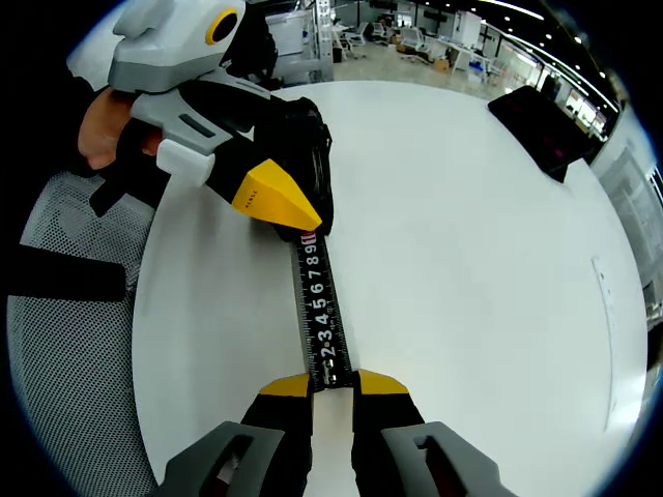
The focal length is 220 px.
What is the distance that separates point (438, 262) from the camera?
0.149m

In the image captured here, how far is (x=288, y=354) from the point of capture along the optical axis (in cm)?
13.0

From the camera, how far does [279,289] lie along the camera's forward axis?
14.7 centimetres

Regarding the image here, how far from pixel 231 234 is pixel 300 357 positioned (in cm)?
11.2

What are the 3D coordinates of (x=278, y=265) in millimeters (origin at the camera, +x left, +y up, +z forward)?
(40, -2, 154)

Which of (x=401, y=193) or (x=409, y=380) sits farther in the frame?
(x=401, y=193)

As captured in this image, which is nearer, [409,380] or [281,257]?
[409,380]

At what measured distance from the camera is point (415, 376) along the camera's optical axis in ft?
0.393

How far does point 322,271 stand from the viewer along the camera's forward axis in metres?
0.128

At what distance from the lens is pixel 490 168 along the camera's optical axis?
7.42 inches

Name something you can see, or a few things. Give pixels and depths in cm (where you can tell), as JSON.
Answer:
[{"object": "mesh chair", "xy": [61, 341]}, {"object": "case", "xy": [307, 155], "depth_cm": 12.8}]

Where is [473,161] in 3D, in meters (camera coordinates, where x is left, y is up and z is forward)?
(-0.158, 0.115, 0.192)

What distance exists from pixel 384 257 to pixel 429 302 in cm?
4.5

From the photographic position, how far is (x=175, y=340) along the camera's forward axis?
133mm

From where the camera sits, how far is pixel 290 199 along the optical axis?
11.7cm

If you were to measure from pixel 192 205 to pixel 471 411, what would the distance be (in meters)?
0.301

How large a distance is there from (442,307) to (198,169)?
0.174m

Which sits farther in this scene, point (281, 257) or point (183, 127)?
point (281, 257)
